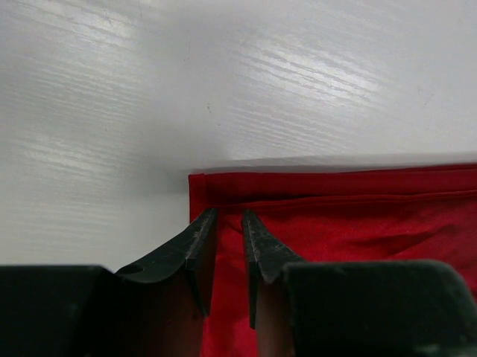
gripper tip distance to the napkin seen at [350, 216]: 88 millimeters
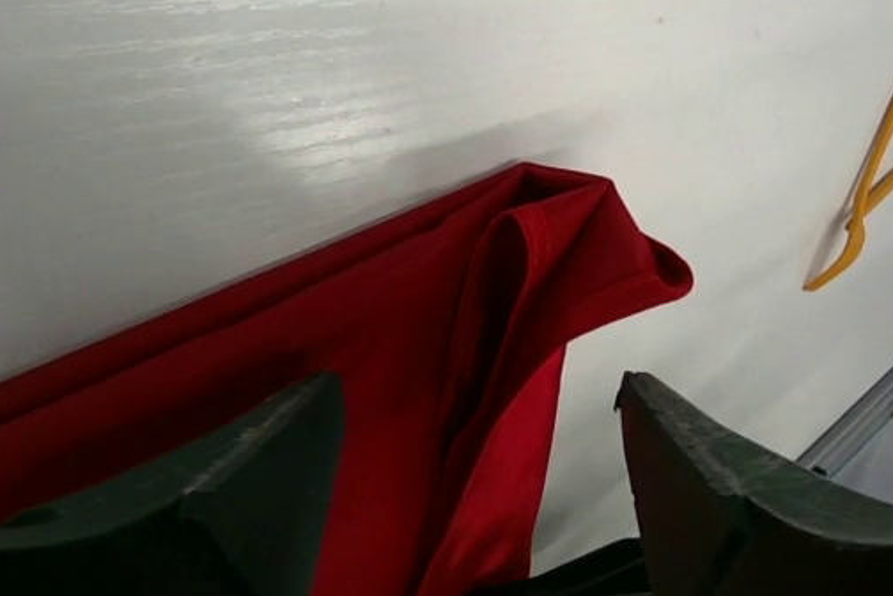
gripper tip distance to the utensils seen at [874, 165]: 328 millimeters
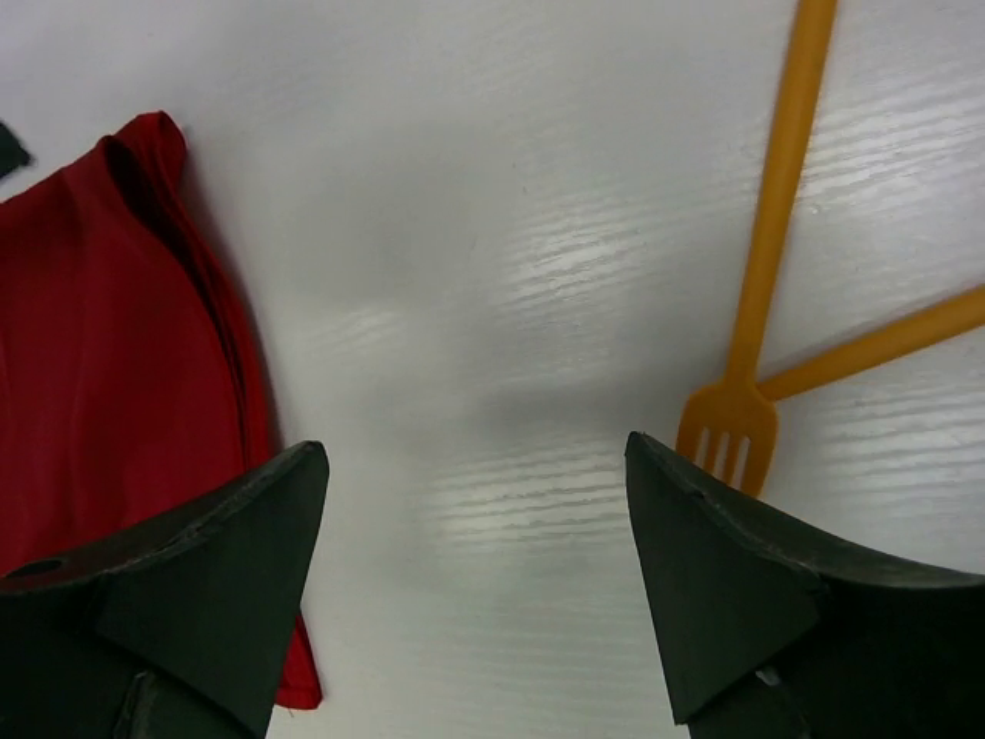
gripper tip distance to the fork seen at [724, 439]: 67 millimeters
